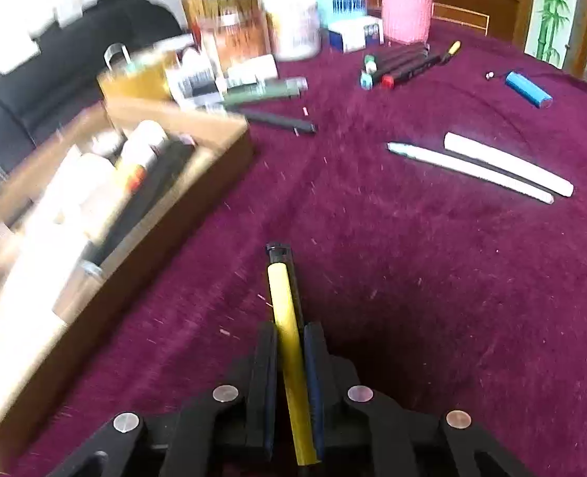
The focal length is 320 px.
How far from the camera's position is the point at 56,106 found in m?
0.877

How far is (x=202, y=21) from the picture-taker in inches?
12.03

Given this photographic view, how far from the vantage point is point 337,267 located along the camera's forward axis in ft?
0.602

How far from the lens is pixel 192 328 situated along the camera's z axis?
0.166m

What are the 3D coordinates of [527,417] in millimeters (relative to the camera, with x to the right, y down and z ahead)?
(123, 92, 114)

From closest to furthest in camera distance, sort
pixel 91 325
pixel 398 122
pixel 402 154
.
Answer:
pixel 91 325 < pixel 402 154 < pixel 398 122

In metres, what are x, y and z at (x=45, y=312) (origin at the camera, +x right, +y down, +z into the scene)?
(-0.170, 0.050, 0.168)

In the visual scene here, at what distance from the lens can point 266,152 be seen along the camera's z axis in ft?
0.841

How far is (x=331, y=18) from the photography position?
39.3cm

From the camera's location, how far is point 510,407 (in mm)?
120

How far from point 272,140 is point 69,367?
0.231 m

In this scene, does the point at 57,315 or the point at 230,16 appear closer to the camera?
the point at 57,315

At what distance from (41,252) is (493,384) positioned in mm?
285

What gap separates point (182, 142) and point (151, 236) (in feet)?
0.372

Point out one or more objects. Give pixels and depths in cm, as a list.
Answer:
- tray (165, 220): 18.0 cm
- pink cup (405, 7): 36.4 cm
- blue lighter (528, 89): 30.3 cm
- dark pen (280, 121): 27.7 cm
- yellow utility knife (284, 325): 12.3 cm

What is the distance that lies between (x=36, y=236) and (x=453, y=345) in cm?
32.2

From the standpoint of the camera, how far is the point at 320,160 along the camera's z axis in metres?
0.244

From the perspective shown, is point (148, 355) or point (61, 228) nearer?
point (148, 355)
